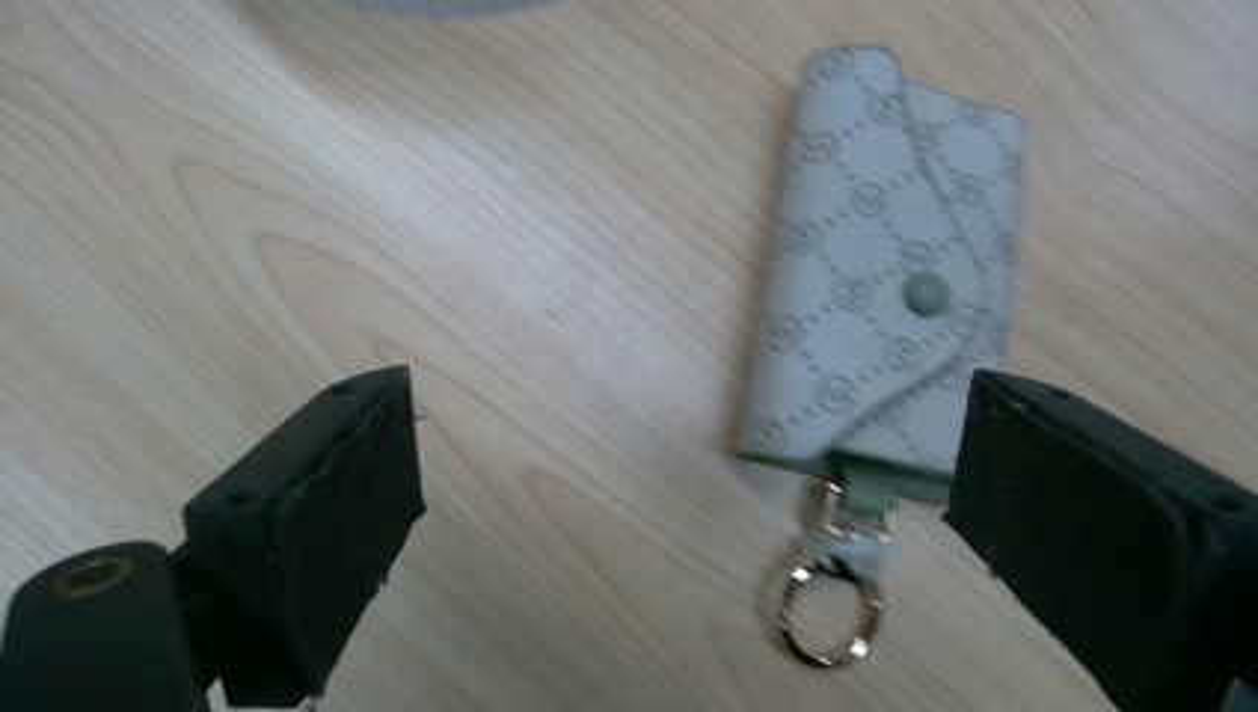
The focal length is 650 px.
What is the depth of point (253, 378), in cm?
15.3
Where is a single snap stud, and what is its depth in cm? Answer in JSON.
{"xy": [927, 295], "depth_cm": 14.7}
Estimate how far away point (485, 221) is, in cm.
16.6
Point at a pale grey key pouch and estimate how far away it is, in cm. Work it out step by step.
Position in the image: (876, 268)
Edge pixels: (822, 666), (924, 88)
Span in the image = sqrt((924 - 822)^2 + (666 - 88)^2) = 587 px
Actual span: about 14.8 cm
Distance = focal length * actual span / span in the image = 650 * 14.8 / 587 = 16.4 cm
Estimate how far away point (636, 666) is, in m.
0.15
